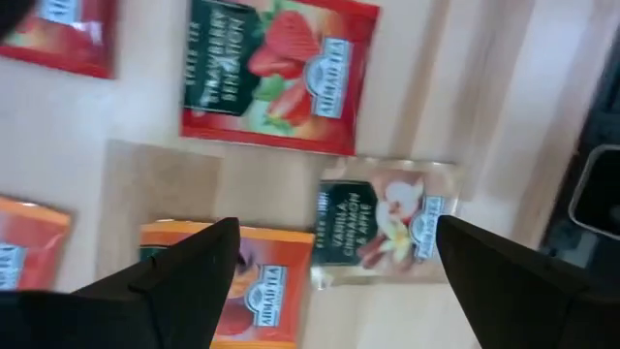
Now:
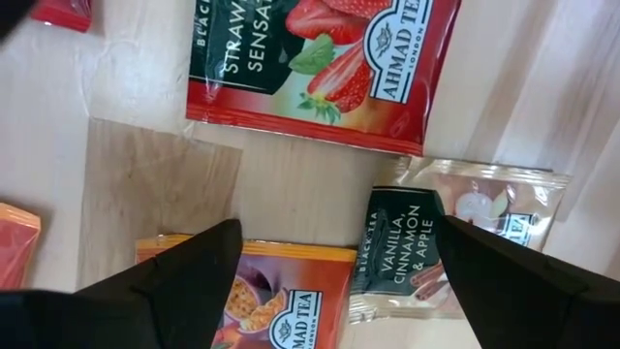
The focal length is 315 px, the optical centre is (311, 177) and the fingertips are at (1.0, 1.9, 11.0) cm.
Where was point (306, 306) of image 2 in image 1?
[274, 278]
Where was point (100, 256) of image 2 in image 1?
[113, 243]
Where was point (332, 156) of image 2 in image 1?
[289, 159]
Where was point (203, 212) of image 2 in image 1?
[194, 205]
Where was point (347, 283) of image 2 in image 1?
[307, 259]
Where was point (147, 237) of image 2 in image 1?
[150, 222]
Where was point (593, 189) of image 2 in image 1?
[485, 175]
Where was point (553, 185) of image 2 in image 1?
[456, 173]
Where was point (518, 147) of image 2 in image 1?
[428, 144]
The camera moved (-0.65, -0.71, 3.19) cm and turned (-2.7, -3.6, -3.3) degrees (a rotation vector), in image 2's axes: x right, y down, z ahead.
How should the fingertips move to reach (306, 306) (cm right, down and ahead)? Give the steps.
In image 1: (274, 278)
Lens distortion: small
Without the rotation = (274, 278) rotated by (2.7, 3.6, 3.3) degrees = (289, 260)
Shift in y = 260 - 306 = -46 px
Pixels from centre = 260 - 177 = 83 px
Depth = (focal length × move down - pixels from centre × move ahead) / shift = (315 × (-0.71) - 83 × 3.19) / (-46) = (-223.65 - 264.77) / (-46) = -488.42 / (-46) = 10.6 cm
Right of the camera = (x - centre x) × depth / focal length = (306 - 311) × 10.6 / 315 = -0.2 cm
Down from the camera = (y - centre y) × depth / focal length = (306 - 177) × 10.6 / 315 = 4.3 cm
From the fingertips = (right, down, depth) - fingertips = (-0.2, 4.3, 10.6) - (1.0, 1.9, 11.0) = (-1.2, 2.4, -0.4) cm
Would the fingertips close on that exact spot? no
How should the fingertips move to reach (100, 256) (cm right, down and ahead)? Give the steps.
In image 1: (113, 243)
Lens distortion: small
Without the rotation = (113, 243) rotated by (2.7, 3.6, 3.3) degrees = (138, 215)
Shift in y = 215 - 256 = -41 px
Pixels from centre = 215 - 177 = 38 px
Depth = (focal length × move down - pixels from centre × move ahead) / shift = (315 × (-0.71) - 38 × 3.19) / (-41) = (-223.65 - 121.22) / (-41) = -344.87 / (-41) = 8.4 cm
Right of the camera = (x - centre x) × depth / focal length = (100 - 311) × 8.4 / 315 = -5.6 cm
Down from the camera = (y - centre y) × depth / focal length = (256 - 177) × 8.4 / 315 = 2.1 cm
From the fingertips = (right, down, depth) - fingertips = (-5.6, 2.1, 8.4) - (1.0, 1.9, 11.0) = (-6.6, 0.2, -2.6) cm
Would the fingertips close on that exact spot? no
